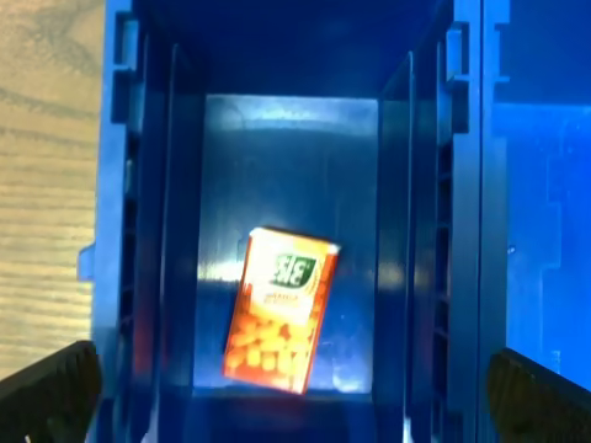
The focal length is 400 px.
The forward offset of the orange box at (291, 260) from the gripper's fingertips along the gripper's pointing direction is 2.6 inches.
